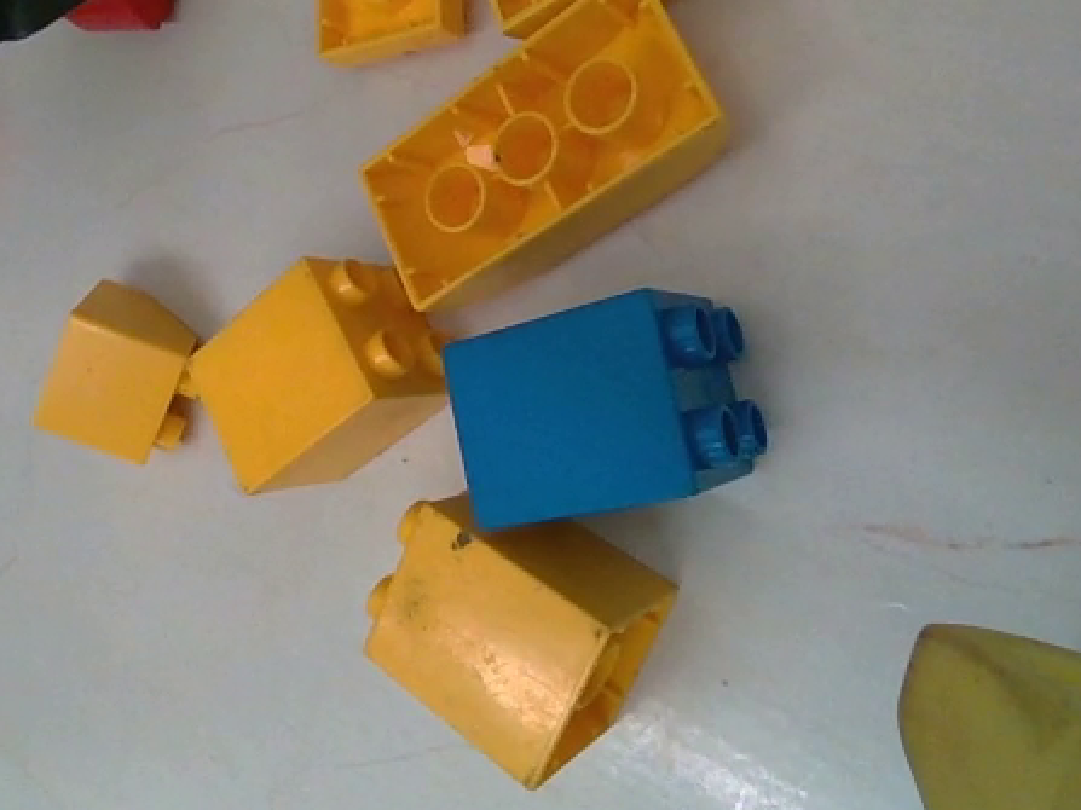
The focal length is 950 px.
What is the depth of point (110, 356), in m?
0.222
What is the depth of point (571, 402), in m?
0.149
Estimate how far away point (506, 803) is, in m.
0.188
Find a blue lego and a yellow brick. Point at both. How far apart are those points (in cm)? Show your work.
Blue lego: pixel (600, 407), depth ≈ 14.6 cm
Yellow brick: pixel (518, 632), depth ≈ 15.3 cm
Difference across the image ≈ 3.9 cm
Depth difference = 15.3 - 14.6 = 0.7 cm
Total distance = √(difference across the image² + depth difference²) = √(3.9² + 0.7²) = 4.0 cm
